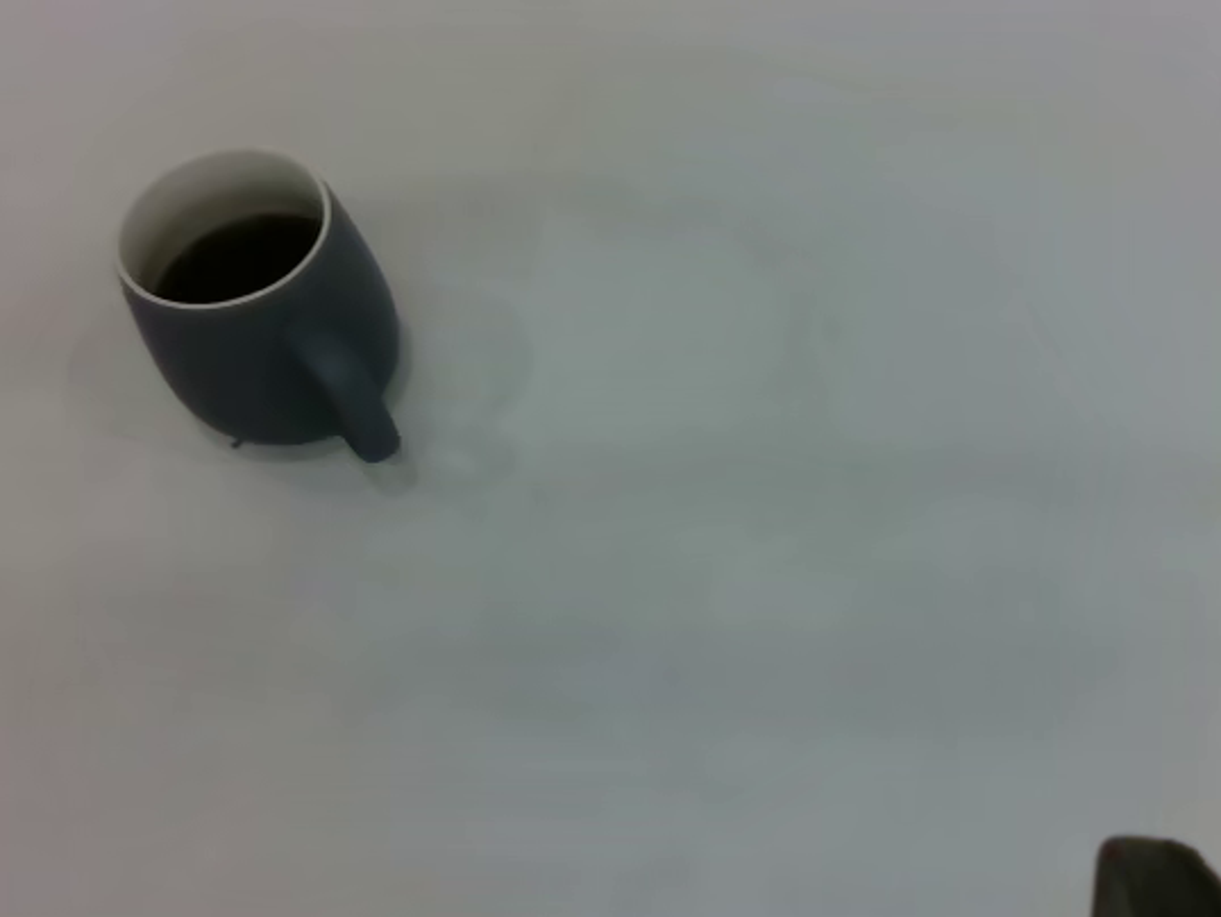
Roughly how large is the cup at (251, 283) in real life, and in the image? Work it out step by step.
Real size ~ 11.6 cm
Opposite edges: (190, 161), (328, 437)
Apparent size = sqrt((328 - 190)**2 + (437 - 161)**2) = 309 px
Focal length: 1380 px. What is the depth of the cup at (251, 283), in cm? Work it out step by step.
Distance = focal length * real size / apparent size = 1380 * 11.6 / 309 = 51.8 cm
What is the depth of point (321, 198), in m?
0.522
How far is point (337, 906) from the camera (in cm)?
47.7
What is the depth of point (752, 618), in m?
0.530
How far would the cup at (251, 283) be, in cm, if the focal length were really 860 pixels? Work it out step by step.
Distance = focal length * real size / apparent size = 860 * 11.6 / 309 = 32.3 cm
